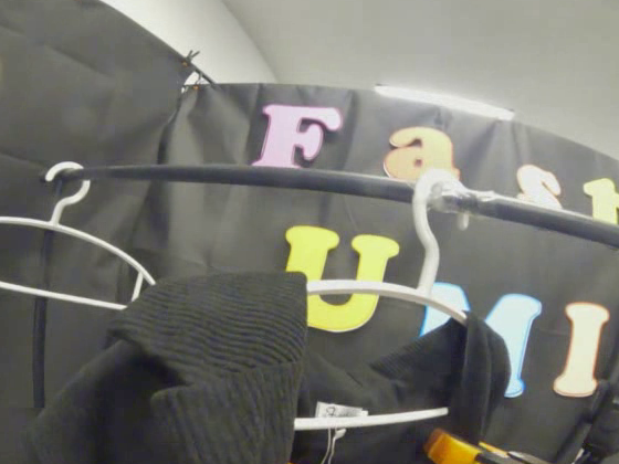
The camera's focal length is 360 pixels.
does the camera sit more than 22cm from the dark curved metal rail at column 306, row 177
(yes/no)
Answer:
Yes.
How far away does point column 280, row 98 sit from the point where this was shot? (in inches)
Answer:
54.8in.
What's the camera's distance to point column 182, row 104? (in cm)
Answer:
145.6cm.
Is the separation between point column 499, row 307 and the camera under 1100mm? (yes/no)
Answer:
Yes.
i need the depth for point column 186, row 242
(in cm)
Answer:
120.6cm.
